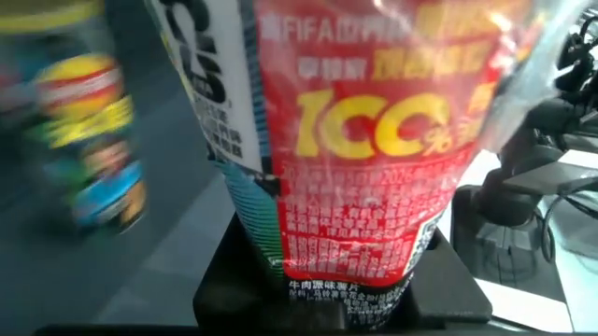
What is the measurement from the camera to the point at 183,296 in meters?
0.268

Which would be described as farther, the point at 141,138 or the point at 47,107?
the point at 141,138

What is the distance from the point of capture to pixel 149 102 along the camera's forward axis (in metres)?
0.453

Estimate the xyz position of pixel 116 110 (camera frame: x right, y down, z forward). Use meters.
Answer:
(-0.137, -0.047, 0.227)

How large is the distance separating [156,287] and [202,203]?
0.104 metres

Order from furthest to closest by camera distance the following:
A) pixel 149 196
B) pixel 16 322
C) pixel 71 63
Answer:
pixel 149 196
pixel 16 322
pixel 71 63

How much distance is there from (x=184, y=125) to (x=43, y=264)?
23.8 centimetres

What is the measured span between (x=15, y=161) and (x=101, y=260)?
12.5cm

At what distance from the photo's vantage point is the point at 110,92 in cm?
21.6

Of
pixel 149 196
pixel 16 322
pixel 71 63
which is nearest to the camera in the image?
pixel 71 63

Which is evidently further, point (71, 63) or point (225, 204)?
point (225, 204)

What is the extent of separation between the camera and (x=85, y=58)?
190 mm

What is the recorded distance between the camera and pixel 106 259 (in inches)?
10.82

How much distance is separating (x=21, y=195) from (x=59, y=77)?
0.612 ft

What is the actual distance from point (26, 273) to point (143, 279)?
0.092m

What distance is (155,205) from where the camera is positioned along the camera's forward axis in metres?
0.329

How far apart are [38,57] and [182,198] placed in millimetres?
197

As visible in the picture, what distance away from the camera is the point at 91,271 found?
10.43 inches

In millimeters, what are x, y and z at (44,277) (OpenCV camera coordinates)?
(-214, 88, 253)

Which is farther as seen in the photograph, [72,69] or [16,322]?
[16,322]

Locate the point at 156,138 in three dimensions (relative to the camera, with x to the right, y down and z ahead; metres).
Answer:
(-0.190, -0.046, 0.406)

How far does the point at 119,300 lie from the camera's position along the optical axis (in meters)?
0.254

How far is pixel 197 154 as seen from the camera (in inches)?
15.80
